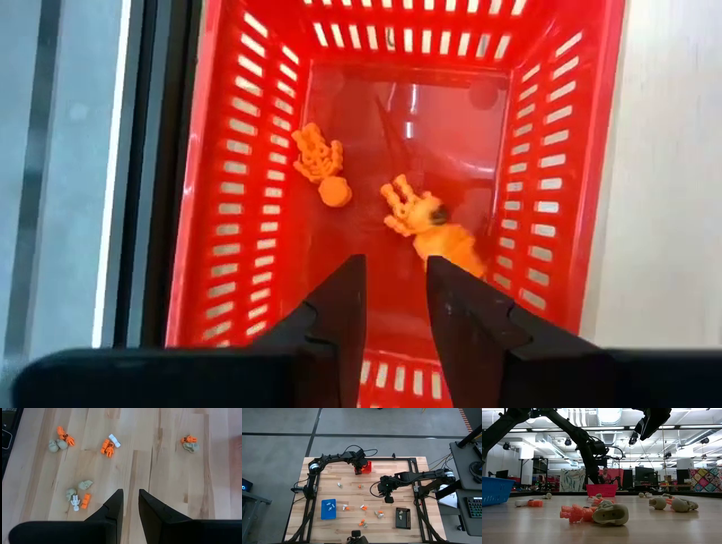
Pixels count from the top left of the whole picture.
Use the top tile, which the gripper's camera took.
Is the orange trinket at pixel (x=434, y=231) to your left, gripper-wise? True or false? false
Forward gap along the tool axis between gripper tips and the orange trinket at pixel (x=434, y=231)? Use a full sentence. The remaining forward travel before the fingers are even with the orange trinket at pixel (x=434, y=231) is 3.2cm.
